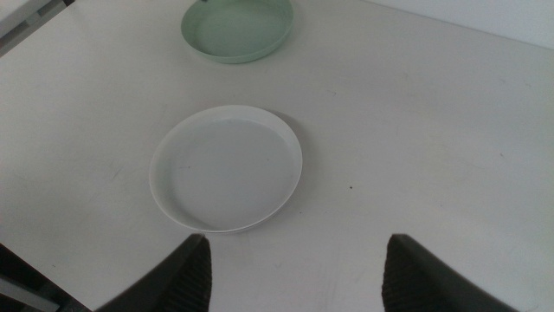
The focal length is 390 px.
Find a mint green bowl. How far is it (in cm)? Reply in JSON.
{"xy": [234, 29], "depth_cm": 64.3}
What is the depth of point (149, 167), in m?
0.48
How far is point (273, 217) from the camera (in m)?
0.45
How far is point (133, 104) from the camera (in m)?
0.58
